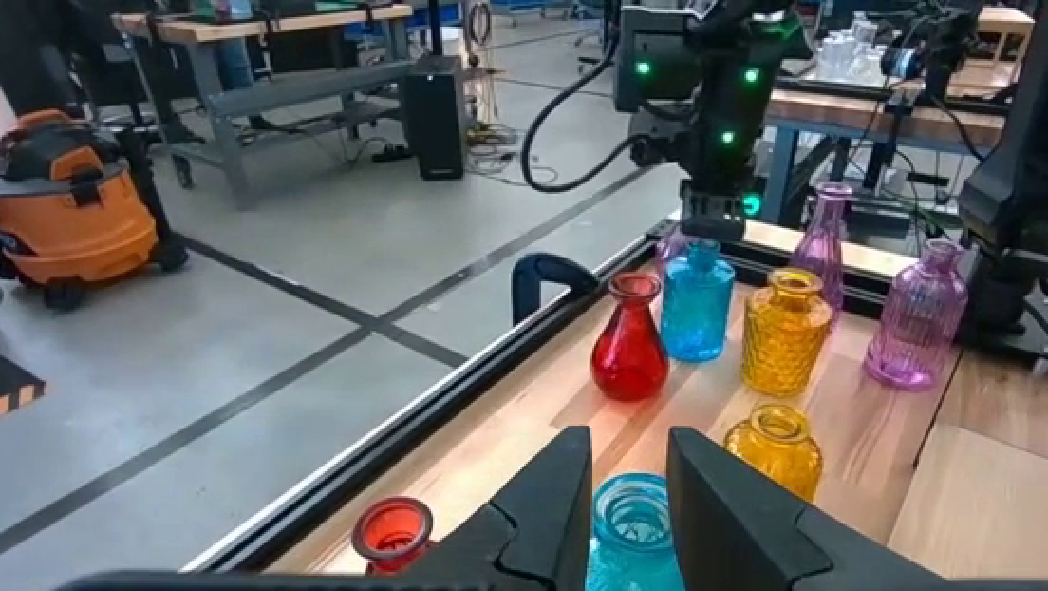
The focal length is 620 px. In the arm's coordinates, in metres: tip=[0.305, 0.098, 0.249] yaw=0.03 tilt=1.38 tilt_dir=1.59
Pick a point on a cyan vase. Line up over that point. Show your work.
Cyan vase: at (633, 569)
Where the gripper would land: below the picture
Error right in the picture ≈ 0.014 m
Error up in the picture ≈ 0.096 m
Picture right, in the arm's axes = (cos(yaw), sin(yaw)) = (cos(0.03), sin(0.03)) = (1.000, 0.030)
Picture up, in the arm's axes = (-sin(yaw), cos(yaw)) = (-0.030, 1.000)
Move = error right × picture right + error up × picture up = 0.014 × (1.000, 0.030) + 0.096 × (-0.030, 1.000) = (0.011, 0.096) m
New position = tip + move = (0.305, 0.098) + (0.011, 0.096) = (0.316, 0.194) m
Length of the move = √(0.011² + 0.096²) = 0.097 m
Lined up before the move (within 0.02 m)? 0.097 ≥ 0.02, so no
